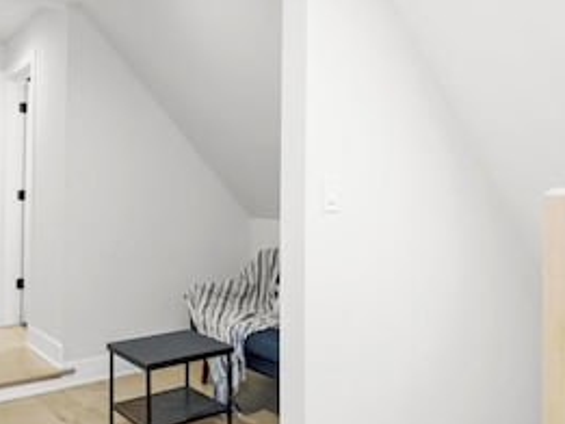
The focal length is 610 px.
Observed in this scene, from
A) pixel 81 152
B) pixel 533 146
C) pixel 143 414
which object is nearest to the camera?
pixel 533 146

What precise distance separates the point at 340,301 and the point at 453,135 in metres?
0.91

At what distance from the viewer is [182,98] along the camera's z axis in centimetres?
391

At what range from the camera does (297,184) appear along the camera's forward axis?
6.68ft

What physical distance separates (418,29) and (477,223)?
887 millimetres

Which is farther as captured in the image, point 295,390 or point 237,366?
point 237,366

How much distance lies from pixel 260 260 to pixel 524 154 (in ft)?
6.89

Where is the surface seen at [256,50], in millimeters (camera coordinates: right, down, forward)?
(-118, -802, 3049)

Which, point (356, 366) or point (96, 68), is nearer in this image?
point (356, 366)

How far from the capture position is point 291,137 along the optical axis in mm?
2069

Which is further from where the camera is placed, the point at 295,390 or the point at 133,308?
the point at 133,308

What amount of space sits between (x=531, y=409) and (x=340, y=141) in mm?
1904

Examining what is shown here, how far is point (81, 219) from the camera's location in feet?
12.7

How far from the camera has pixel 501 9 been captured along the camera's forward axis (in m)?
2.04

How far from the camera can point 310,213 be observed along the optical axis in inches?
79.0

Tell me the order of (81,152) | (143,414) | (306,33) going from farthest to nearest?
1. (81,152)
2. (143,414)
3. (306,33)

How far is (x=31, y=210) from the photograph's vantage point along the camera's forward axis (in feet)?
14.0

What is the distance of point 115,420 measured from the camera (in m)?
3.28

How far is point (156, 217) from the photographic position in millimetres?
4201

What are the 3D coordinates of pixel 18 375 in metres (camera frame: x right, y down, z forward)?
(-1.52, 0.95, 3.72)

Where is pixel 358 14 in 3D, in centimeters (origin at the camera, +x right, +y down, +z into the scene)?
(27, -70, 215)

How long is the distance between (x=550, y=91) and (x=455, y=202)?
59 cm

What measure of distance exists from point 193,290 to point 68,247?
32.6 inches
